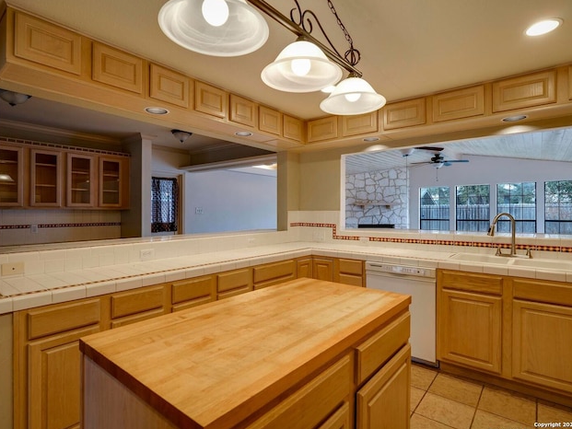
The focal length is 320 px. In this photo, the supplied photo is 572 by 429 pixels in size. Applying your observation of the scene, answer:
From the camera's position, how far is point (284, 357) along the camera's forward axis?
34.7 inches

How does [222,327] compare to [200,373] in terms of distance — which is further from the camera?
[222,327]

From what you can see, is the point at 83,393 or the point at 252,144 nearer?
the point at 83,393

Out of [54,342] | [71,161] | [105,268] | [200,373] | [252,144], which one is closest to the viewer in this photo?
[200,373]

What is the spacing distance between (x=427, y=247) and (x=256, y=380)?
115 inches

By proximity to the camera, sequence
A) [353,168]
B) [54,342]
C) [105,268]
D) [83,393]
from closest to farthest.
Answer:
[83,393], [54,342], [105,268], [353,168]

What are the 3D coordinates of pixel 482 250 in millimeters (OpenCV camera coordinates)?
(1809, 335, 2979)

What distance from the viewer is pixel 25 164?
4.22 meters

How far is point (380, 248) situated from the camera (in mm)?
3499

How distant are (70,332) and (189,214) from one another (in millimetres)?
4809

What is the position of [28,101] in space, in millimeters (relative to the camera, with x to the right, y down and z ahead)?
(-2776, -1215, 3416)

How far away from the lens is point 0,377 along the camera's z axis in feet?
4.91

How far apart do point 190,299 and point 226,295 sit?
0.34 m

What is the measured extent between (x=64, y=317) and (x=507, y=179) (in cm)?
903

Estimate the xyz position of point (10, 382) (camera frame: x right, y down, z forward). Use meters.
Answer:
(-1.32, 0.80, 1.52)

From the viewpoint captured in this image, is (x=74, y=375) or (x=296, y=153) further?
(x=296, y=153)

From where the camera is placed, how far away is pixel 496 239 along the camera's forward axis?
2913mm

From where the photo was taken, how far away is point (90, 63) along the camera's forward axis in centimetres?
192

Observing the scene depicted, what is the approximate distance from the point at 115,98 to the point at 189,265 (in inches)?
50.0

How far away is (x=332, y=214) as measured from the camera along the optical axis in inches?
154

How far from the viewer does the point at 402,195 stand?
8696 millimetres

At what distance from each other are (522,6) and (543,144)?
5.11m

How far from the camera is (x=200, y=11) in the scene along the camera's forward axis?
3.43ft
